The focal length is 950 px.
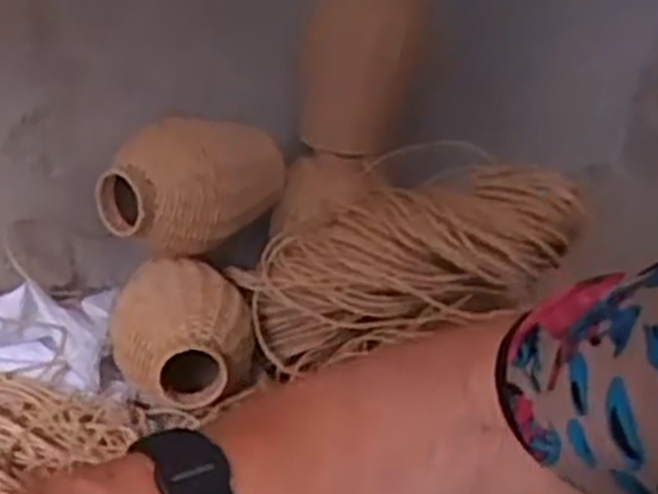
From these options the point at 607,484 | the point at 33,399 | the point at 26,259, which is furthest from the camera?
the point at 26,259

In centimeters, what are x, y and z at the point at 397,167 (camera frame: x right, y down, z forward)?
(8.3, -10.0, 127.5)

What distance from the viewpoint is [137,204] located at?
1.28m

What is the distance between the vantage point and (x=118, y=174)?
4.083 feet

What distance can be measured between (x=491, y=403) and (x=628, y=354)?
2.87 inches

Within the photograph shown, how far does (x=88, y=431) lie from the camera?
45.46 inches

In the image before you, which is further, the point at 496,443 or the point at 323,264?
the point at 323,264

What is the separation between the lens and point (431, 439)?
1.269 feet

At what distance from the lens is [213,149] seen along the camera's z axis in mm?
1274

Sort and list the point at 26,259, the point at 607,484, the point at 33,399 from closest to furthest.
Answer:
the point at 607,484 < the point at 33,399 < the point at 26,259

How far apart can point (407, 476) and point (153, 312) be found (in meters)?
0.83

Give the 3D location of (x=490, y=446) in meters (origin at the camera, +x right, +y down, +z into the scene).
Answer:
(0.062, 0.079, 0.389)

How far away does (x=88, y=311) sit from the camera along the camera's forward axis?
133.9cm

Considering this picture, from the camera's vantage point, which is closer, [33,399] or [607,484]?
[607,484]

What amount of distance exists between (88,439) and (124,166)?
36.3 centimetres

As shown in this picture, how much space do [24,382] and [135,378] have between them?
15.2 centimetres

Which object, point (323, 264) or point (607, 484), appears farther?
point (323, 264)

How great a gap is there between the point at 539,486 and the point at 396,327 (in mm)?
810

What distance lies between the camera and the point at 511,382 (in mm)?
370

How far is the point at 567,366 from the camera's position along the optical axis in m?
0.35

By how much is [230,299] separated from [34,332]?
291 millimetres

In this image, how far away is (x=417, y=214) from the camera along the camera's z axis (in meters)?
1.21

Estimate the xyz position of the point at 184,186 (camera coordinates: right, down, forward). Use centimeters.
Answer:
(-19.4, -8.1, 126.8)
